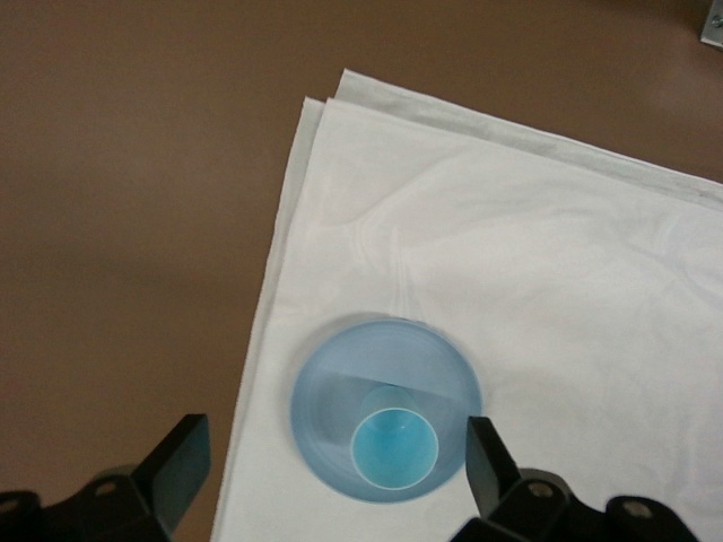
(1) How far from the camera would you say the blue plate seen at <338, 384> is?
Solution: About 46.1 centimetres
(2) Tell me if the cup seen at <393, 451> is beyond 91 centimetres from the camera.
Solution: No
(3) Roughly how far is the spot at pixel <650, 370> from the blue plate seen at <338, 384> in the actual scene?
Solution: About 33.7 centimetres
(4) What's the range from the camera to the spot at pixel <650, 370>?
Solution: About 47.0 centimetres
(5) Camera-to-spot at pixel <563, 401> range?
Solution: About 47.2 centimetres
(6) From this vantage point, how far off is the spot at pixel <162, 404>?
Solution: About 47.1 centimetres
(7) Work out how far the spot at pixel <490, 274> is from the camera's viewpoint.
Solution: About 45.5 centimetres
